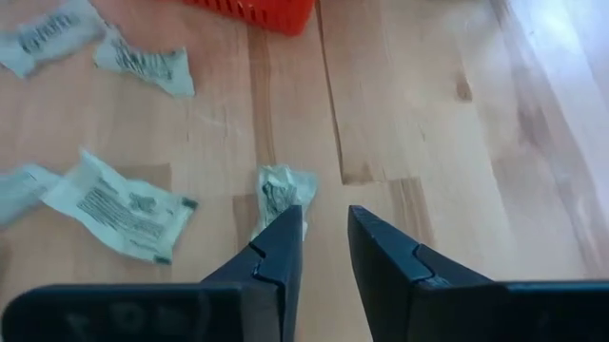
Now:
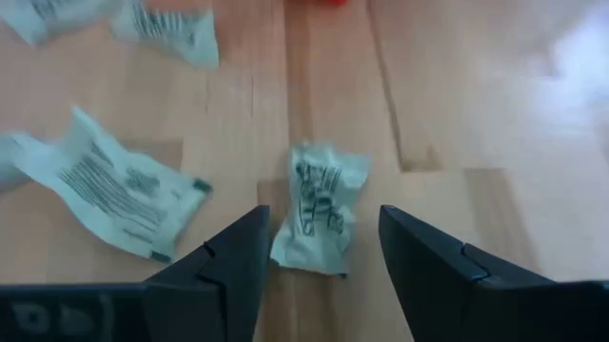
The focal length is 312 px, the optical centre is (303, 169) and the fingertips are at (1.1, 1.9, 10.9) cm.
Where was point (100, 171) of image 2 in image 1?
[108, 199]
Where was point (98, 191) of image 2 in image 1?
[108, 214]
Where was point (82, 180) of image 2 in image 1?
[95, 206]
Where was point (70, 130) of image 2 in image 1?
[80, 168]
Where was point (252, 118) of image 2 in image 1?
[225, 144]
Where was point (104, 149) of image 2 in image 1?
[109, 181]
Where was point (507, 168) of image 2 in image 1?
[420, 177]
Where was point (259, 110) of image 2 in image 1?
[231, 137]
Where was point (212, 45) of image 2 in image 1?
[188, 79]
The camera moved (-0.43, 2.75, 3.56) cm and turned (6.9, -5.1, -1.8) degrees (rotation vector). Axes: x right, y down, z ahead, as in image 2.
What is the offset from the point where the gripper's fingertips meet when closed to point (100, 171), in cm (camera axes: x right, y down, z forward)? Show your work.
Same point in image 1: (108, 199)
Lens distortion: small
Corrected for the turn = (108, 199) rotated by (-6.9, 5.1, 1.8) degrees = (140, 230)
Disparity in y = 230 - 171 = 59 px
Pixels from centre = 230 - 169 = 61 px
Depth = (focal length * move down - pixels from centre * move ahead) / disparity = (312 * 2.75 - 61 * 3.56) / 59 = (858 - 217.16) / 59 = 640.84 / 59 = 10.9 cm
Right of the camera = (x - centre x) * depth / focal length = (100 - 303) * 10.9 / 312 = -7.1 cm
Down from the camera = (y - centre y) * depth / focal length = (171 - 169) * 10.9 / 312 = 0.1 cm
From the fingertips = (right, down, depth) - fingertips = (-7.1, 0.1, 10.9) - (1.1, 1.9, 10.9) = (-8.2, -1.8, 0.0) cm
Would the fingertips close on that exact spot? no
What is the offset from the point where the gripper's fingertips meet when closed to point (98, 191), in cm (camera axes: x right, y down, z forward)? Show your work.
Same point in image 1: (108, 214)
Lens distortion: small
Corrected for the turn = (108, 214) rotated by (-6.9, 5.1, 1.8) degrees = (139, 244)
Disparity in y = 244 - 191 = 53 px
Pixels from centre = 244 - 169 = 75 px
Depth = (focal length * move down - pixels from centre * move ahead) / disparity = (312 * 2.75 - 75 * 3.56) / 53 = (858 - 267) / 53 = 591 / 53 = 11.2 cm
Right of the camera = (x - centre x) * depth / focal length = (98 - 303) * 11.2 / 312 = -7.4 cm
Down from the camera = (y - centre y) * depth / focal length = (191 - 169) * 11.2 / 312 = 0.8 cm
From the fingertips = (right, down, depth) - fingertips = (-7.4, 0.8, 11.2) - (1.1, 1.9, 10.9) = (-8.5, -1.1, 0.3) cm
Would the fingertips close on that exact spot? no
